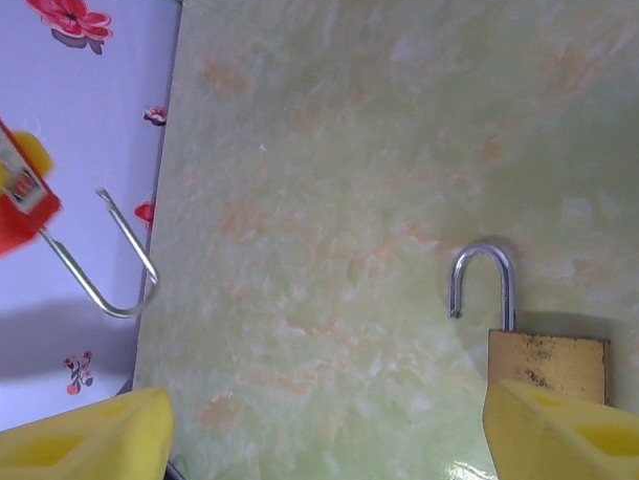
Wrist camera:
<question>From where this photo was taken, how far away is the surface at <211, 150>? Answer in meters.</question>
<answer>Roughly 0.501 meters</answer>
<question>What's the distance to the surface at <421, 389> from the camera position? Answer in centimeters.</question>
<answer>Roughly 23.1 centimeters</answer>
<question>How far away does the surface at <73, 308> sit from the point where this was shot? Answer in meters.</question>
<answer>Roughly 0.652 meters</answer>
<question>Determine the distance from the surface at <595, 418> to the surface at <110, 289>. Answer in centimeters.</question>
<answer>Roughly 73.8 centimeters</answer>
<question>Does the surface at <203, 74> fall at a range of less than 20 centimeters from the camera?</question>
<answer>Nope</answer>
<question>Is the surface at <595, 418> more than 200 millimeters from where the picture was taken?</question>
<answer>Nope</answer>
